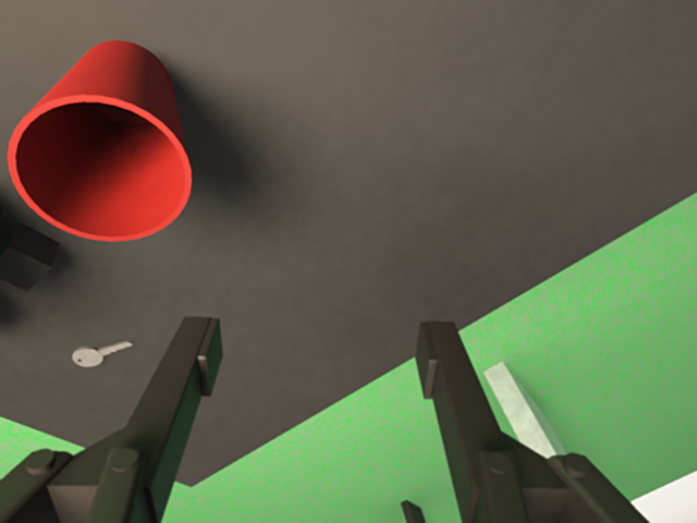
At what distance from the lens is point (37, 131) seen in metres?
0.256

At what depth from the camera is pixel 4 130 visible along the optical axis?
33.3 cm

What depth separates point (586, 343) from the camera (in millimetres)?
2247

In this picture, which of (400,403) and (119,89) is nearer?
(119,89)

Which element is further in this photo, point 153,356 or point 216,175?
point 153,356

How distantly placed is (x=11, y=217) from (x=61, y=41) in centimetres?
14.0

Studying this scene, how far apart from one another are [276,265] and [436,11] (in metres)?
0.242

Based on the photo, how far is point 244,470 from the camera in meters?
2.270

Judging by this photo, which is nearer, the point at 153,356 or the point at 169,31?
the point at 169,31

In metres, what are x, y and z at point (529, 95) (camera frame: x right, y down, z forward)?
(0.145, -0.133, 0.407)

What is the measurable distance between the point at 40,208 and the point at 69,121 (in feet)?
0.242

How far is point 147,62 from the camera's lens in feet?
0.978

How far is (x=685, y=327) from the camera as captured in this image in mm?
2355

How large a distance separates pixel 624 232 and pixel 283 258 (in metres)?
0.364

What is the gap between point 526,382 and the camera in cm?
234.7

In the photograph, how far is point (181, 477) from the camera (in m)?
0.651

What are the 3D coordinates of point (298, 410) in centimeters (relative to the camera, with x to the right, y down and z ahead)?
(-6.0, 18.0, 61.5)
